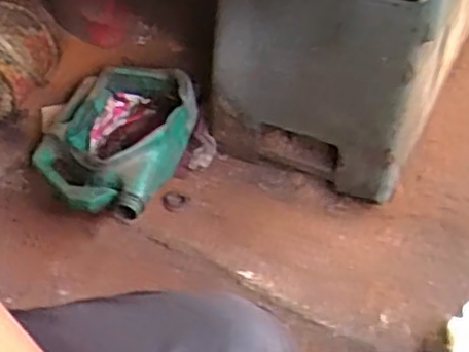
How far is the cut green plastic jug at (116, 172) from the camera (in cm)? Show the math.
Endpoints: (176, 69), (75, 208)
Physical span ≈ 29.2 cm
Span in pixels = √((176 − 75)² + (208 − 69)²) = 172 px
Focal length ≈ 680 px
Distance = focal length × physical span / span in pixels = 680 × 29.2 / 172 = 115.4 cm
